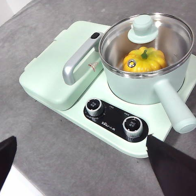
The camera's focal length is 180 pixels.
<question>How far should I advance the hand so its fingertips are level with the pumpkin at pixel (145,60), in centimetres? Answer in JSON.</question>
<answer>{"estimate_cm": 24.6}</answer>
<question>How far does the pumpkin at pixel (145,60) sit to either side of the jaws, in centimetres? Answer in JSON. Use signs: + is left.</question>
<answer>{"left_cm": -12.1}</answer>
